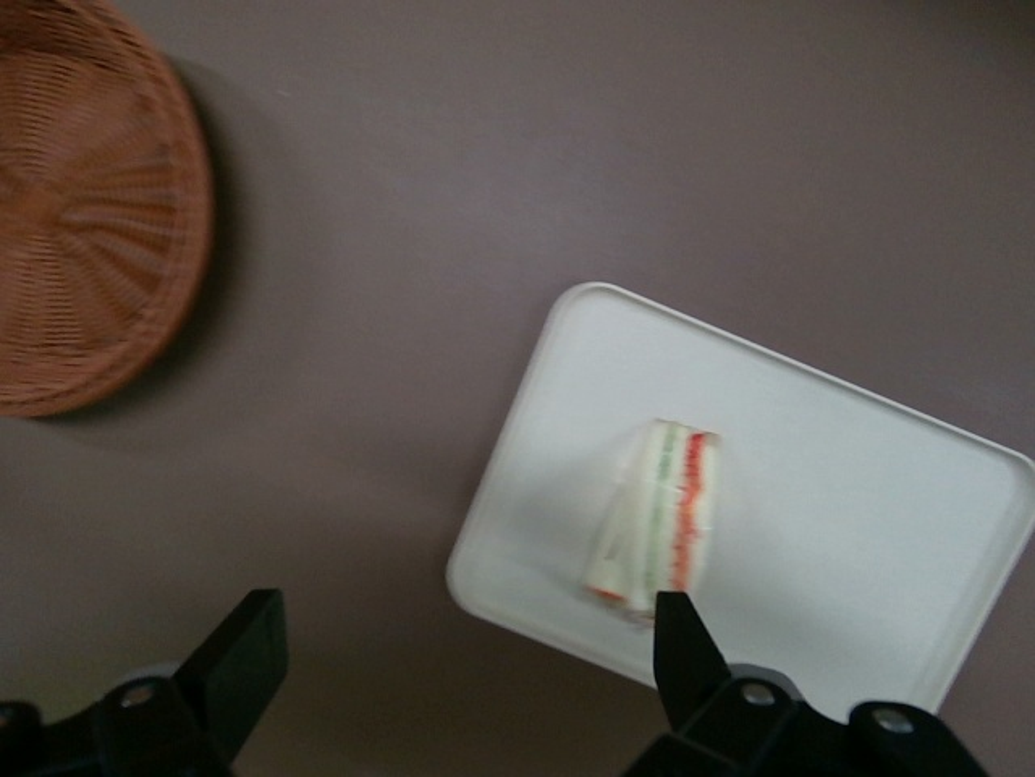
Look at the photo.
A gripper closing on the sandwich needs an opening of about 0.076m.
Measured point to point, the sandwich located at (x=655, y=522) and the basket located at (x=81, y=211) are 0.475m apart.
